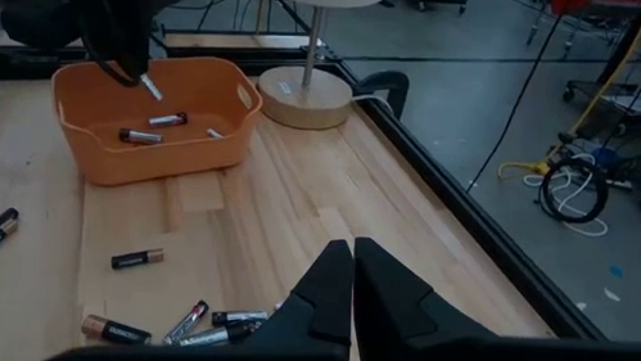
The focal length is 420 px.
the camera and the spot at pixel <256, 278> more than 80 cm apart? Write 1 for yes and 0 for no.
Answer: 0
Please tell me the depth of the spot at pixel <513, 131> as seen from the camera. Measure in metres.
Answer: 2.572 m
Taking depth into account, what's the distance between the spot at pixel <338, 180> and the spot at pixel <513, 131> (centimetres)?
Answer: 238.3 cm
